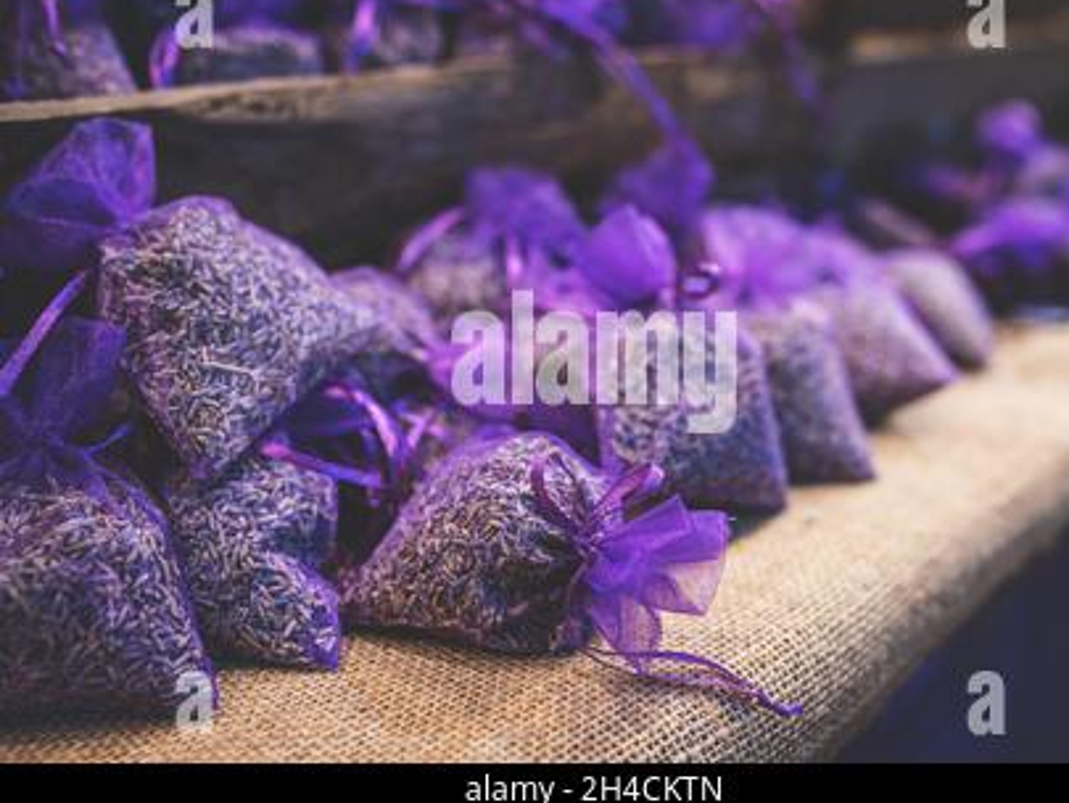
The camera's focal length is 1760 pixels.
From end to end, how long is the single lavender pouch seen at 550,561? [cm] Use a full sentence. Measured end to end, the single lavender pouch seen at 550,561 is approximately 14.0 cm.
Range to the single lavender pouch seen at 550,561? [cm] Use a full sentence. In this image, the depth of the single lavender pouch seen at 550,561 is roughly 54.9 cm.
